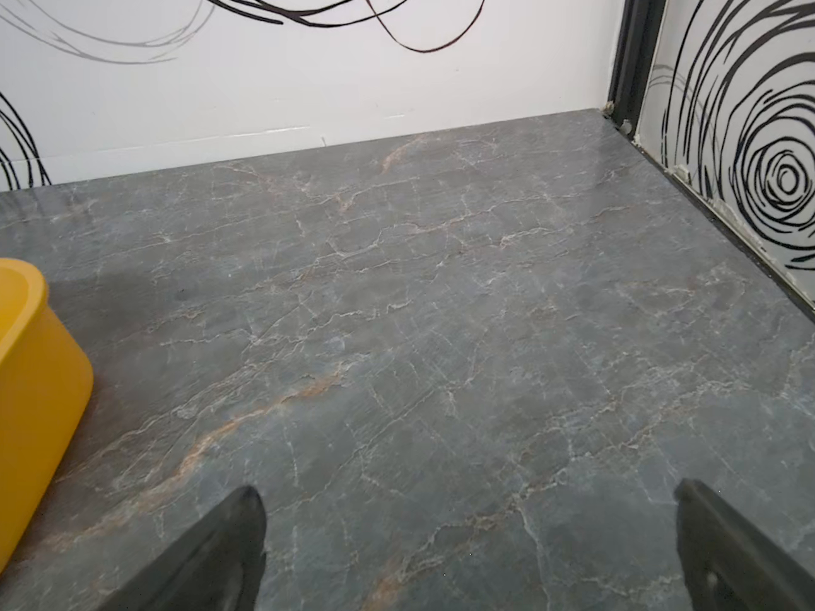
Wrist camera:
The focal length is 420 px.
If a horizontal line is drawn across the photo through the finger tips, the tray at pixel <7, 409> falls above it.
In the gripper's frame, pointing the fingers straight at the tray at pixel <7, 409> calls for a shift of 186 millimeters to the left and 38 millimeters down.
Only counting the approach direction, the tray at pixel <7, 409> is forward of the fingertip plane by 63 millimeters.
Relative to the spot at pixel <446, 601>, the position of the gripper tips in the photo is higher.
